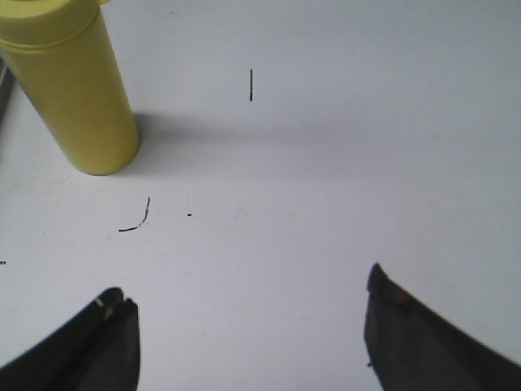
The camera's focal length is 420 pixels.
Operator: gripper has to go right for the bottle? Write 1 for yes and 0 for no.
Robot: 0
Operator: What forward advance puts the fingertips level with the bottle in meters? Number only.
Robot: 0.151
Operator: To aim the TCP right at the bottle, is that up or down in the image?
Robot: up
